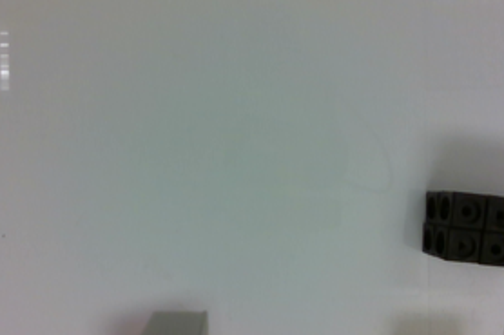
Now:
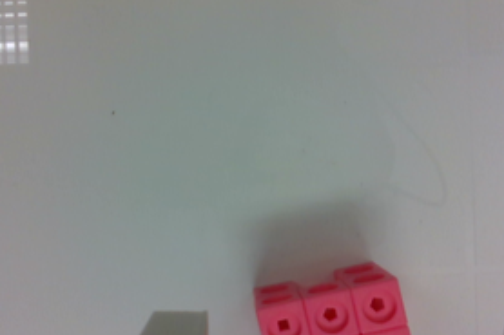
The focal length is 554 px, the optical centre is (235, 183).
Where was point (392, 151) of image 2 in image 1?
[209, 268]
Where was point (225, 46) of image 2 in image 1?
[88, 190]
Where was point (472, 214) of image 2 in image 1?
[266, 316]
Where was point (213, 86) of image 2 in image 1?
[78, 219]
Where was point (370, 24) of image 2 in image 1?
[194, 176]
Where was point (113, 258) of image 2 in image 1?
out of view
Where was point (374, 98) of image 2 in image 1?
[196, 230]
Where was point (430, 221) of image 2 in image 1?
[236, 321]
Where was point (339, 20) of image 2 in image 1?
[172, 173]
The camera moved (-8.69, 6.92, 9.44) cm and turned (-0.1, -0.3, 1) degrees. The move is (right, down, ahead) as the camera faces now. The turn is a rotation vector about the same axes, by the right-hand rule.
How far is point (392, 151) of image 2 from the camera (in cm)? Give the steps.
In image 1: (209, 268)
Lens distortion: small
With the camera's turn undone = (209, 268) rotated by (0.1, 0.3, -1) degrees = (213, 267)
Parallax in x = 213 - 392 = -179 px
Pixels from centre = 213 - 235 = -22 px
Depth = (focal length * move right - pixels from centre * move ahead) / parallax = (554 * (-8.69) - (-22) * 9.44) / (-179) = (-4814.26 - (-207.68)) / (-179) = -4606.58 / (-179) = 25.7 cm
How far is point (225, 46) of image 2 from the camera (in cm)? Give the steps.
In image 1: (88, 190)
Lens distortion: small
With the camera's turn undone = (88, 190) rotated by (0.1, 0.3, -1) degrees = (91, 192)
Parallax in y = 192 - 46 = 146 px
Pixels from centre = 192 - 183 = 9 px
Depth = (focal length * move down - pixels from centre * move ahead) / parallax = (554 * 6.92 - 9 * 9.44) / 146 = (3833.68 - 84.96) / 146 = 3748.72 / 146 = 25.7 cm
